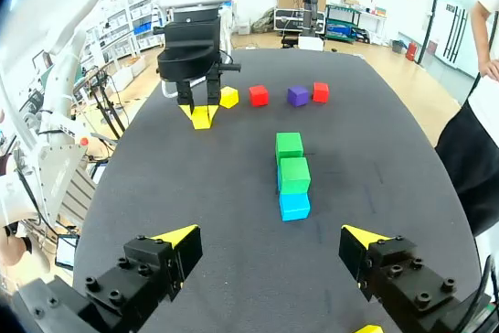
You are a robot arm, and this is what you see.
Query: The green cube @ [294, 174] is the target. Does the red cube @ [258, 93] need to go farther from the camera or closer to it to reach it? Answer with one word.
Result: closer
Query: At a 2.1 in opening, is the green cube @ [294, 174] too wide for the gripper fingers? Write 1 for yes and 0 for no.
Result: 0
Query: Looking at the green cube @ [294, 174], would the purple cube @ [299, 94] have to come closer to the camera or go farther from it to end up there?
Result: closer
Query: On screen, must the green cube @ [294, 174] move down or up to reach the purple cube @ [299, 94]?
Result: up
